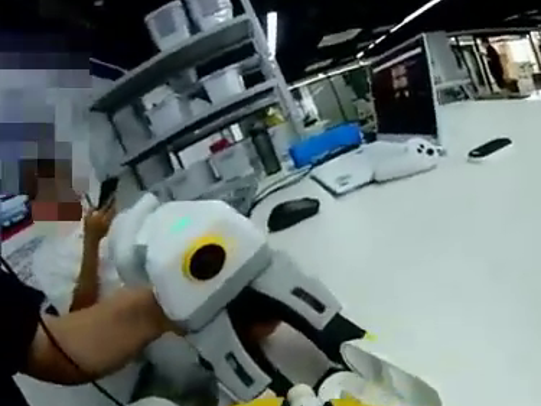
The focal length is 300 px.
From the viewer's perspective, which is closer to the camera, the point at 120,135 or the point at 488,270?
the point at 488,270

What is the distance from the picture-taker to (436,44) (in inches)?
184.53

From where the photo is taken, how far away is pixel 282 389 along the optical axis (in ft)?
0.492

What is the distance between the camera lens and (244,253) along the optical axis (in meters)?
0.159

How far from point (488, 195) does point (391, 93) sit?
0.476 meters

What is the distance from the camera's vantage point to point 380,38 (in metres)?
5.296

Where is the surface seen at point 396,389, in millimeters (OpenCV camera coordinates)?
(56, 84, 111)

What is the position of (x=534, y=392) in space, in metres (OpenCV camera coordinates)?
(0.141, 0.096, 0.092)

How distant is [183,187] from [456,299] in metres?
2.091

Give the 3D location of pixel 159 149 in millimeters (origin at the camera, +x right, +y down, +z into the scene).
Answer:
(-947, -475, 2462)

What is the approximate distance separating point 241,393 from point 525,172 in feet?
1.488

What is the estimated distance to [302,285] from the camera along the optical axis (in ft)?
0.600

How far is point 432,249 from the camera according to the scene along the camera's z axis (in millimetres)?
272

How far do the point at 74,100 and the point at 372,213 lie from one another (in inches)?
95.98

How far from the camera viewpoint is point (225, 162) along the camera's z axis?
86.98 inches

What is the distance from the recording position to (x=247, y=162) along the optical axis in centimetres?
220.5

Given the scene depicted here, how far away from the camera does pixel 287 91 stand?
6.534 ft

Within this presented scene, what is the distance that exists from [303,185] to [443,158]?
14.27 inches

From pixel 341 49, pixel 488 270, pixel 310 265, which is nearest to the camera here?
pixel 488 270

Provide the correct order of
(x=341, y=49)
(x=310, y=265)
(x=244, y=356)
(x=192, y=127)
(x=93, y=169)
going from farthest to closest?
(x=341, y=49) > (x=192, y=127) > (x=93, y=169) > (x=310, y=265) > (x=244, y=356)

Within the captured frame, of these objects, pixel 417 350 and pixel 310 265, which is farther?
pixel 310 265

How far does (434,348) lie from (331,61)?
6645 millimetres

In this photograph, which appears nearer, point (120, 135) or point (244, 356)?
point (244, 356)
